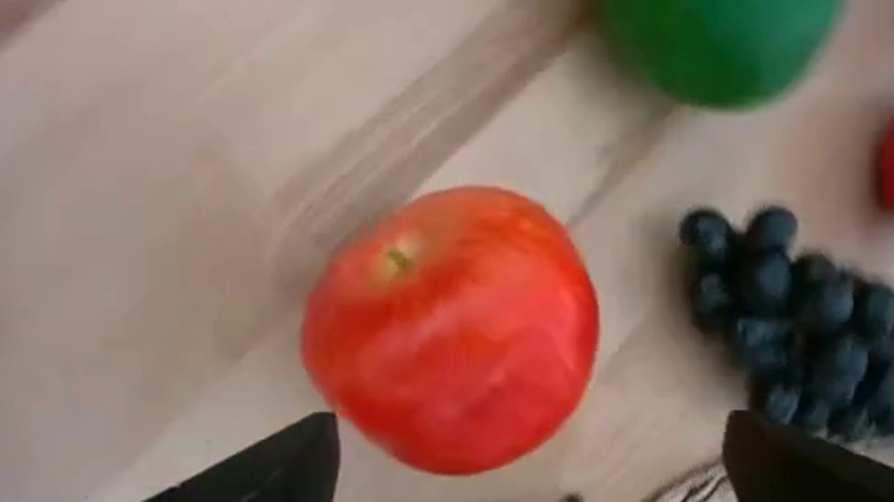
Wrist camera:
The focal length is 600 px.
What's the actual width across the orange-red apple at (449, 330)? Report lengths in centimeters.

That'd be about 6.7 cm.

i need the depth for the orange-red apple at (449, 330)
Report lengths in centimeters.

Depth: 12.4 cm.

